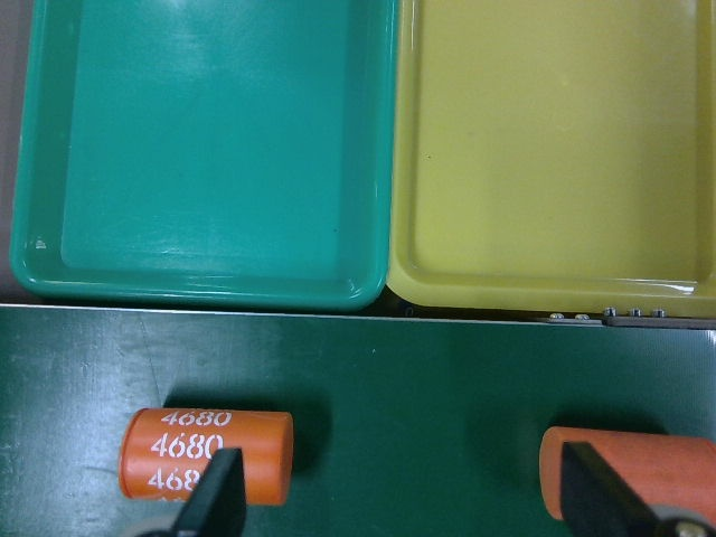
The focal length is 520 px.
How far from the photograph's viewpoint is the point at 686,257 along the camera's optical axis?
1.196 feet

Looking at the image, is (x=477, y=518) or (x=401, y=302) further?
(x=401, y=302)

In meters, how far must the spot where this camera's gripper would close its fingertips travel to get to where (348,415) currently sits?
0.139

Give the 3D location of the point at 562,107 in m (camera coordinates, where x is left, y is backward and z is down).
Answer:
(-0.144, -0.372, -0.115)

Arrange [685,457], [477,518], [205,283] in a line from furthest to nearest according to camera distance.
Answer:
1. [205,283]
2. [477,518]
3. [685,457]

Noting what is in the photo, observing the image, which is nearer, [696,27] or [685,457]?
[685,457]

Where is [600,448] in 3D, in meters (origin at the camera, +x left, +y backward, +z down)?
(-0.124, -0.269, 0.093)

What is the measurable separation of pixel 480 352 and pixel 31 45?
1.191 ft

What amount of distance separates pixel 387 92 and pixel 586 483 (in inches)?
10.95

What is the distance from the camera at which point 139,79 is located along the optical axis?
37.3 cm

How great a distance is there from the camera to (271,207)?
1.201ft

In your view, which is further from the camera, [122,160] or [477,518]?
[122,160]

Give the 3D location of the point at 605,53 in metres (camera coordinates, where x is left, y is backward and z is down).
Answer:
(-0.177, -0.374, -0.156)

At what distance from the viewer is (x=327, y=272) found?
1.186ft

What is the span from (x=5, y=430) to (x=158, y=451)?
105 millimetres

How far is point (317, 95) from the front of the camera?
1.216ft

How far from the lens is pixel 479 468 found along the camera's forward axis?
293 mm

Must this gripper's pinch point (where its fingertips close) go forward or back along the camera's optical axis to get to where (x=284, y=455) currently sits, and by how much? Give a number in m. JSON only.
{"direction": "forward", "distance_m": 0.108}

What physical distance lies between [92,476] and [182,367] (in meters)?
0.081

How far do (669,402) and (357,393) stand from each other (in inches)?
7.01

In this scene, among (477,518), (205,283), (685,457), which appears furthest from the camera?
(205,283)

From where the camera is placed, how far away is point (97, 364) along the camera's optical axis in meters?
0.299

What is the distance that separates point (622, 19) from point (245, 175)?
0.967 ft

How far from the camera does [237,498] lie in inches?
5.49

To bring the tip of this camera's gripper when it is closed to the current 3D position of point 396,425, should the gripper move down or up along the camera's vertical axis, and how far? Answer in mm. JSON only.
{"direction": "down", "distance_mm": 31}

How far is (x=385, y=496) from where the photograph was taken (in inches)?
11.53

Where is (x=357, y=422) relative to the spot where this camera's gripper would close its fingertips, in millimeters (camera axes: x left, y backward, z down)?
(13, -135, 30)
